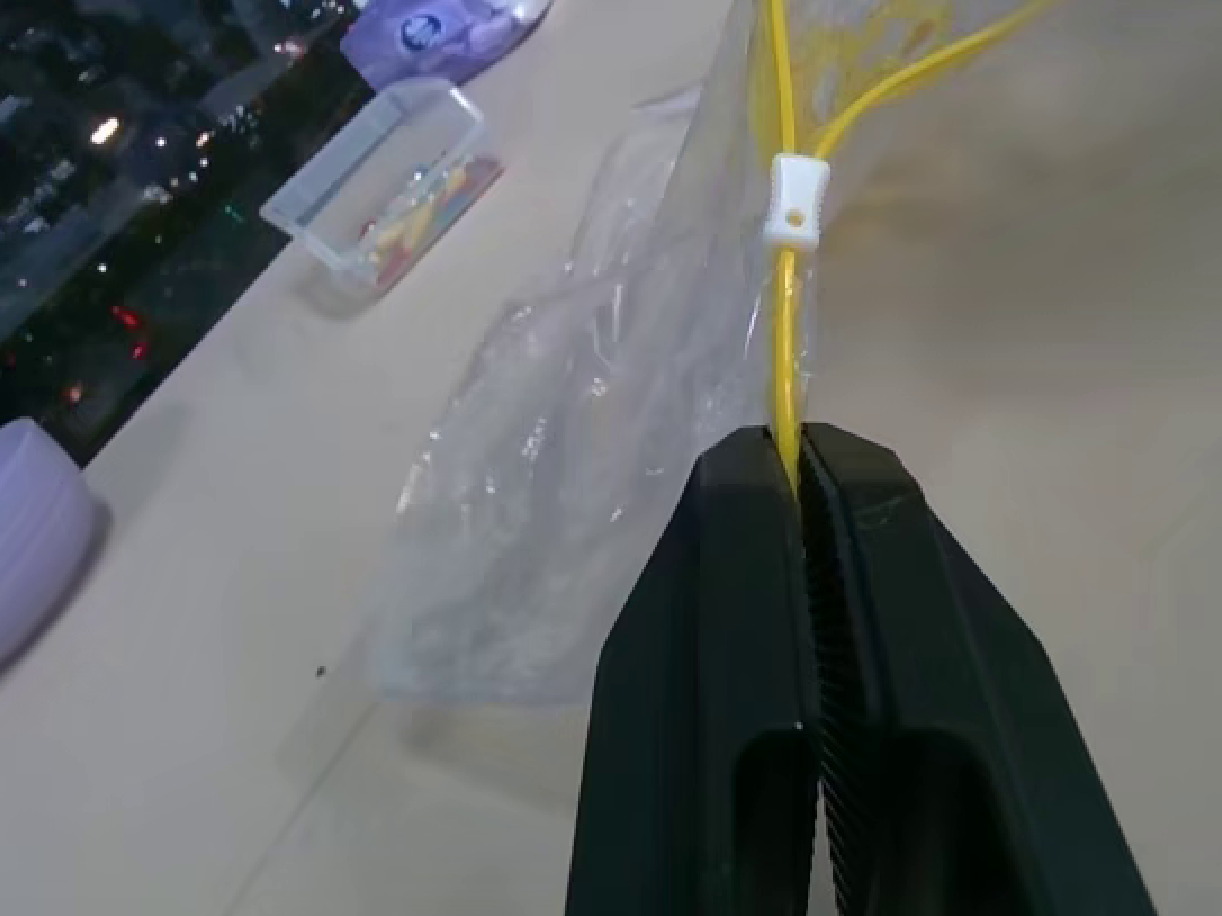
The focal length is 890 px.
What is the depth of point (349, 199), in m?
0.487
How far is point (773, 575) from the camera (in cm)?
6.9
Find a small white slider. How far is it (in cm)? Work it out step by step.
Position in the image: (797, 176)
Edge pixels: (790, 247), (803, 155)
Size in the image = sqrt((803 - 790)**2 + (247 - 155)**2) = 93 px
True size ~ 1.0 cm
Depth = focal length * true size / size in the image = 890 * 1.0 / 93 = 9.6 cm
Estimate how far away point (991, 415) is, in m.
0.167
